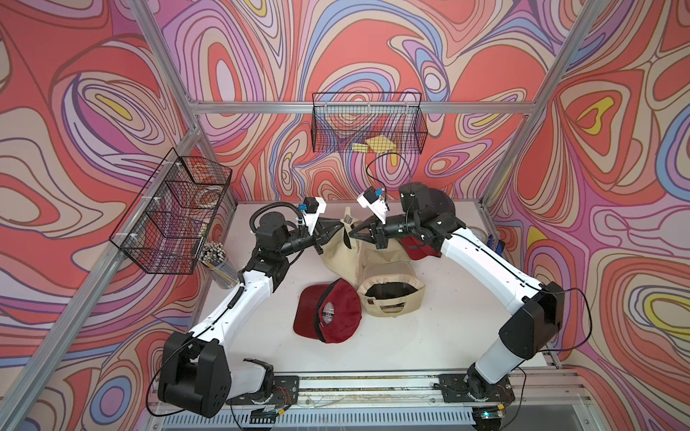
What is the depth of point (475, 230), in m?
1.08
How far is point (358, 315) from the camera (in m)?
0.85
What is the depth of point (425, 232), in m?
0.57
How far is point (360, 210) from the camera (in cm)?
65.1
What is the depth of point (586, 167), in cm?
73.8
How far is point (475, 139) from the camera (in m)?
1.03
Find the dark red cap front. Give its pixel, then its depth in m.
(331, 313), 0.890 m
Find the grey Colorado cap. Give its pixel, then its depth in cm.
(428, 201), 60.3 cm
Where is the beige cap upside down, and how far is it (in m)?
(386, 290), 0.892 m
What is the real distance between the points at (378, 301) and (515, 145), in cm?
80.5
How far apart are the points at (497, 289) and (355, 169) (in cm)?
78.8
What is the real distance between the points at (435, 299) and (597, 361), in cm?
43.9
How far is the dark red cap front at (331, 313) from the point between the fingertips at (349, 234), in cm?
32.8
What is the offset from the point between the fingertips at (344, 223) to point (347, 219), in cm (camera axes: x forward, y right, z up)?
-1.4, 0.7, 1.1
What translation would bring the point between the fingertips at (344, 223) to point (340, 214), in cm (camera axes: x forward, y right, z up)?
-1.9, -1.2, 2.4
